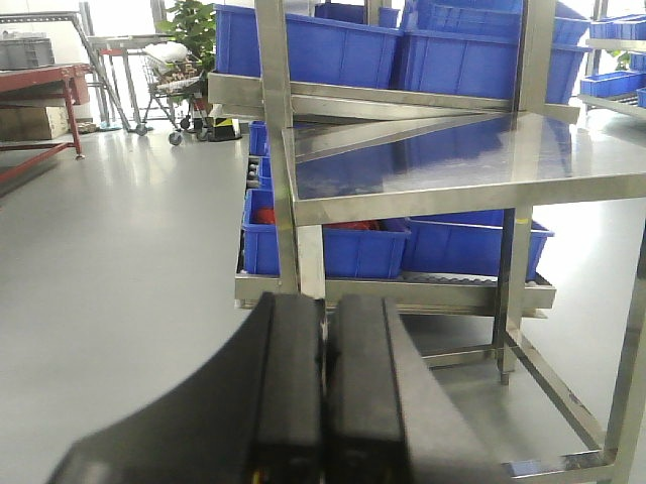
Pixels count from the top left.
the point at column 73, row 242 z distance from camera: 2.37 meters
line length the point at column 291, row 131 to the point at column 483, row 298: 0.74 meters
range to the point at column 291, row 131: 1.08 meters
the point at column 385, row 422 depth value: 0.07 meters
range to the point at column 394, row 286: 1.37 meters
